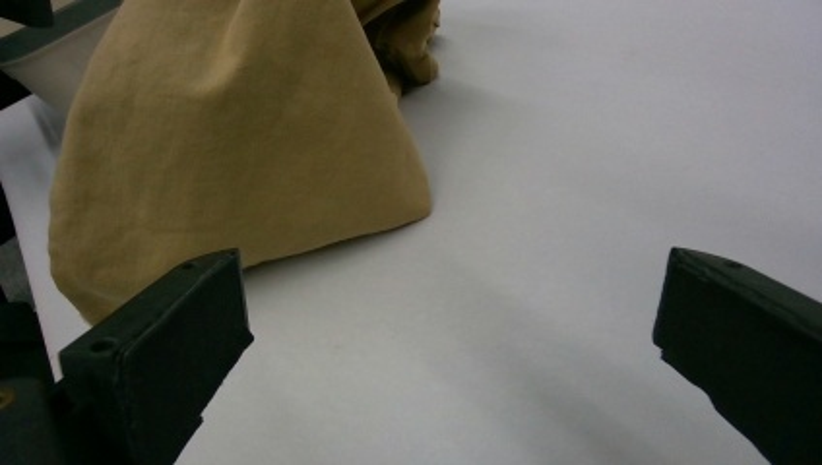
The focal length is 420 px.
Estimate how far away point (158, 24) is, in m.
0.178
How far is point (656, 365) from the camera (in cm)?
14.4
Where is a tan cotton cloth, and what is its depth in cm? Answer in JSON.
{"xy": [237, 144], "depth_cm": 18.0}
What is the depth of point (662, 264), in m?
0.166
